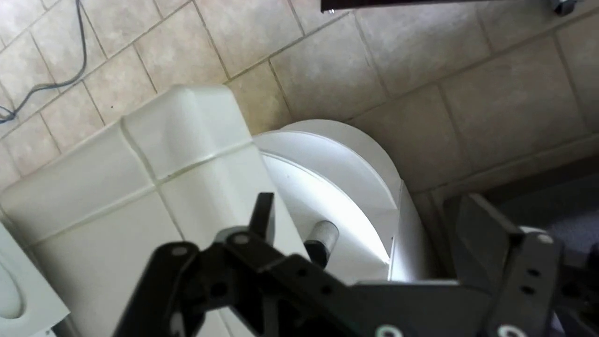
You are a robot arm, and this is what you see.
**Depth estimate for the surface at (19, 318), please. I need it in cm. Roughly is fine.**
25 cm.

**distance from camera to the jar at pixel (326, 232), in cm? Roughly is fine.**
53 cm.

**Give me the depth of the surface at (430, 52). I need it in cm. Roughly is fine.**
104 cm.

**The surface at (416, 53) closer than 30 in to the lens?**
No.

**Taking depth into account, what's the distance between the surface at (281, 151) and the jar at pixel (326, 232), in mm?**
363 mm.

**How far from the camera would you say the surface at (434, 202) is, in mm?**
1129 mm.

